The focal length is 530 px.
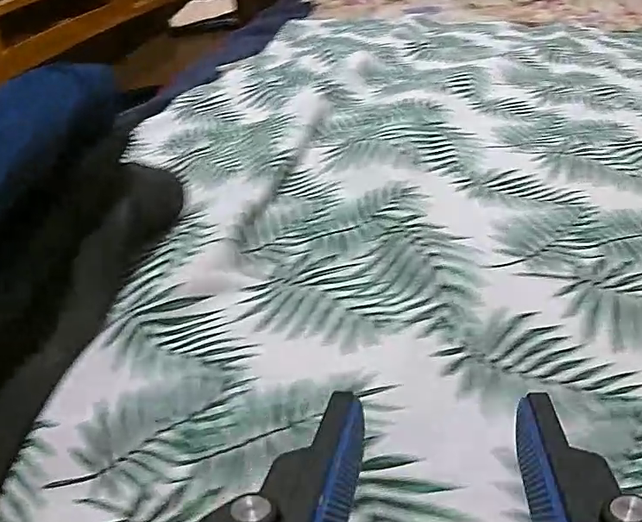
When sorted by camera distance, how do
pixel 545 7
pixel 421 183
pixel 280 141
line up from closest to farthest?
1. pixel 421 183
2. pixel 280 141
3. pixel 545 7

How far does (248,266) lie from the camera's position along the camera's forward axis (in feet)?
1.196

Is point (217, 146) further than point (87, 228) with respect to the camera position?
Yes

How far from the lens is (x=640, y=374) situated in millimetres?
234

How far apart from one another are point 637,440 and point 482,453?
0.078 m

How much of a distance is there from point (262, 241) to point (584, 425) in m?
0.255

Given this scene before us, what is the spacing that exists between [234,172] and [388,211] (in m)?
0.172

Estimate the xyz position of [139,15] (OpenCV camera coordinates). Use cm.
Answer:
(-61.1, -75.8, 149.0)

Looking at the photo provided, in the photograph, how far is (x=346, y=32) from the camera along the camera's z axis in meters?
0.966

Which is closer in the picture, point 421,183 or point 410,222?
point 410,222

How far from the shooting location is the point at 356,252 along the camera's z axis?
1.188 feet

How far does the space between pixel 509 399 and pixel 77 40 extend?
1.378 m

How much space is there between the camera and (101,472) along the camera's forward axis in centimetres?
21.7

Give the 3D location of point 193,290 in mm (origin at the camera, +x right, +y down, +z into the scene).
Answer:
(-82, 18, 332)

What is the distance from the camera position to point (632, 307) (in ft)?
0.907

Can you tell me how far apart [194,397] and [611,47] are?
2.995ft

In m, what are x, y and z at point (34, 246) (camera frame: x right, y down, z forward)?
(-0.165, -0.009, 0.269)

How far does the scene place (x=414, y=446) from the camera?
0.674ft

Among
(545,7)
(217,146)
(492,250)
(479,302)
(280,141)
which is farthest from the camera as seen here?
(545,7)

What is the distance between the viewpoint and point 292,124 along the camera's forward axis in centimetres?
52.9

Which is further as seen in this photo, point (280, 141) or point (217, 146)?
point (217, 146)

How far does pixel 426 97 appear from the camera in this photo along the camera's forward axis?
58.4 centimetres

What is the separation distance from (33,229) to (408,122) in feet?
1.236
